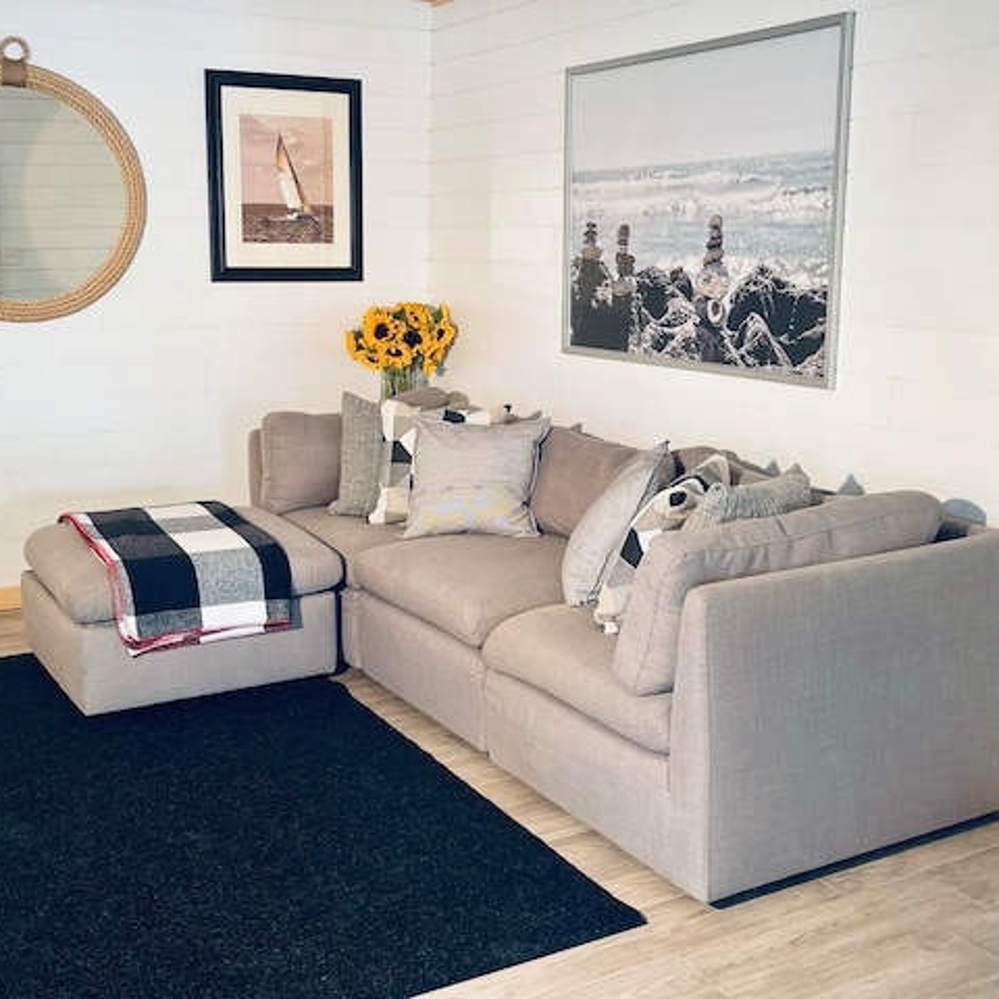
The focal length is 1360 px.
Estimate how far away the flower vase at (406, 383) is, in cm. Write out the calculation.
Edges: (380, 395), (428, 376)
True span ≈ 21.5 cm
Span in pixels = √((428 − 380)² + (395 − 376)²) = 52 px
Distance = focal length × true span ÷ span in pixels = 1360 × 21.5 ÷ 52 = 562.3 cm
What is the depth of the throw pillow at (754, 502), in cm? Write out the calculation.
Edges: (683, 524), (813, 493)
True span ≈ 32.4 cm
Span in pixels = √((813 − 683)² + (524 − 493)²) = 134 px
Distance = focal length × true span ÷ span in pixels = 1360 × 32.4 ÷ 134 = 328.8 cm
